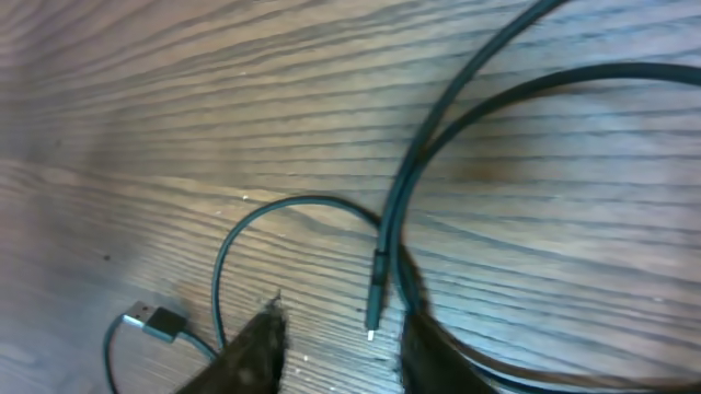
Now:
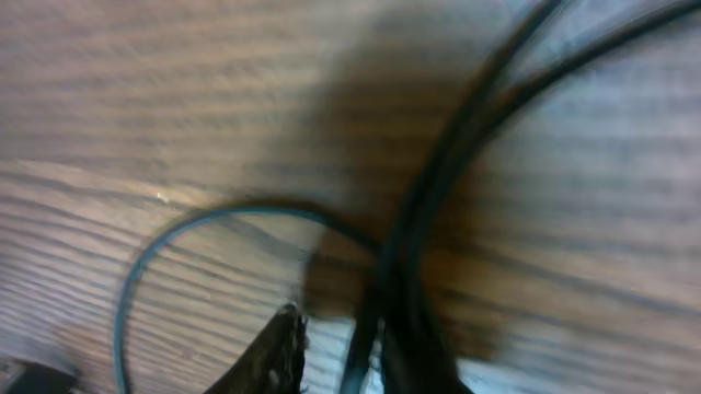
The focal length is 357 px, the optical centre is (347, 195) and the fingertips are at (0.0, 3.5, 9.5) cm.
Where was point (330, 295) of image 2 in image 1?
[352, 255]
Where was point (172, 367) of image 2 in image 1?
[249, 309]
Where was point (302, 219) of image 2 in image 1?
[331, 207]
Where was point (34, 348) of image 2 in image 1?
[160, 300]
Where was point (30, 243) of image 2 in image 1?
[160, 229]
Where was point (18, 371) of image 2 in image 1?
[153, 310]
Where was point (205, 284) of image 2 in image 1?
[271, 251]
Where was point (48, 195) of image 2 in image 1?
[174, 197]
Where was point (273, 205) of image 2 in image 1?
[312, 199]
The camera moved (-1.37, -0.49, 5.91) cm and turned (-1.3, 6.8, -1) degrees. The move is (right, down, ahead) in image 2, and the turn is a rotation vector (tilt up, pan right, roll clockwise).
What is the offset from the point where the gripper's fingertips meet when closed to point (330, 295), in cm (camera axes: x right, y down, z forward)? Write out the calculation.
In image 1: (352, 255)
Lens distortion: small
Without the rotation = (352, 255) rotated by (1.3, -6.8, 1) degrees = (309, 247)
Disparity in y = 247 − 295 = -48 px
Pixels from centre = 247 − 195 = 52 px
Depth = (focal length × move down − pixels from centre × move ahead) ÷ disparity = (357 × (-0.49) − 52 × 5.91) ÷ (-48) = (-174.93 − 307.32) ÷ (-48) = -482.25 ÷ (-48) = 10.0 cm
Right of the camera = (x − centre x) × depth ÷ focal length = (330 − 347) × 10.0 ÷ 357 = -0.5 cm
Down from the camera = (y − centre y) × depth ÷ focal length = (295 − 195) × 10.0 ÷ 357 = 2.8 cm
From the fingertips = (right, down, depth) − fingertips = (-0.5, 2.8, 10.0) − (0.0, 3.5, 9.5) = (-0.5, -0.7, 0.5) cm
Between the fingers? maybe
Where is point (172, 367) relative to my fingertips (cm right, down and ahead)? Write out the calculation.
In image 1: (249, 309)
Lens distortion: small
Without the rotation = (249, 309) rotated by (1.3, -6.8, 1) degrees = (201, 302)
Disparity in y = 302 − 367 = -65 px
Pixels from centre = 302 − 195 = 107 px
Depth = (focal length × move down − pixels from centre × move ahead) ÷ disparity = (357 × (-0.49) − 107 × 5.91) ÷ (-65) = (-174.93 − 632.37) ÷ (-65) = -807.3 ÷ (-65) = 12.4 cm
Right of the camera ≈ -6.2 cm
Down from the camera ≈ 6.1 cm
From the fingertips = (right, down, depth) − fingertips = (-6.2, 6.1, 12.4) − (0.0, 3.5, 9.5) = (-6.2, 2.6, 2.9) cm
Between the fingers? no
